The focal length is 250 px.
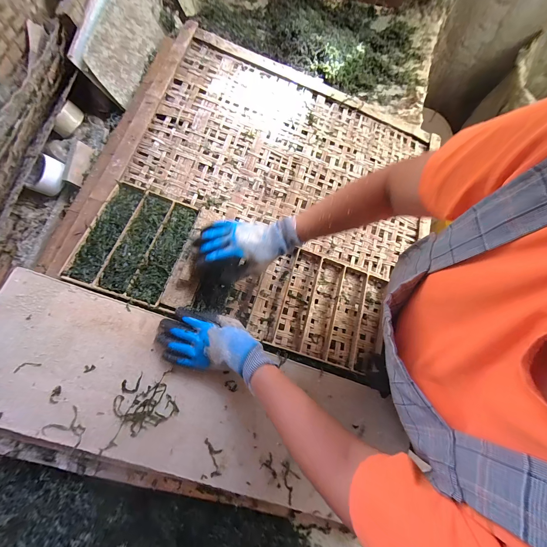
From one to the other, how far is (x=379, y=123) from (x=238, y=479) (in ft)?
3.06

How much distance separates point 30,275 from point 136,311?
0.634 ft

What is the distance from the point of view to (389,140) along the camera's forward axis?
72.3cm

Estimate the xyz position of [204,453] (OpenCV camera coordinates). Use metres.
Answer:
(-0.122, 0.316, 0.436)

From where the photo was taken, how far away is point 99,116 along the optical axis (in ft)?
2.07

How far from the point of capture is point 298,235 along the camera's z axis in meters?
0.43

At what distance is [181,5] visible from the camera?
2.466 ft

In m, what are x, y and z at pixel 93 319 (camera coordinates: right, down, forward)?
(-0.326, 0.083, 0.448)

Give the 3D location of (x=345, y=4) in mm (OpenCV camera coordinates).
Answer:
(267, -1002, 923)

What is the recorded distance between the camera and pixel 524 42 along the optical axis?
985 mm

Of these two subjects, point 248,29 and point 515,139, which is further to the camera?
point 248,29

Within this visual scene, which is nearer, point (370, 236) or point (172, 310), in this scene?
point (172, 310)

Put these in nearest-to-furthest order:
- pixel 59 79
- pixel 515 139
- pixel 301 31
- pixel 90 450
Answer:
pixel 515 139
pixel 90 450
pixel 59 79
pixel 301 31

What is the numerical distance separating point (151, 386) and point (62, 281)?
0.823 feet

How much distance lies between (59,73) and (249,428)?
2.715ft

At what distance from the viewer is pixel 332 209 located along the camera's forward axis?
1.307 ft

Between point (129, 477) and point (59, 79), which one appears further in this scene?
point (59, 79)

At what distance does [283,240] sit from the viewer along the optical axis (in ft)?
1.43

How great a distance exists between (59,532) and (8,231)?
62.2 cm

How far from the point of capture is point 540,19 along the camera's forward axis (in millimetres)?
909

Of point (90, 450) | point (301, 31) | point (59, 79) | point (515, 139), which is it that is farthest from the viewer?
point (301, 31)

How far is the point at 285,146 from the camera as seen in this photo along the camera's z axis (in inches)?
24.97

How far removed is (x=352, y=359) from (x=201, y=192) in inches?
20.09
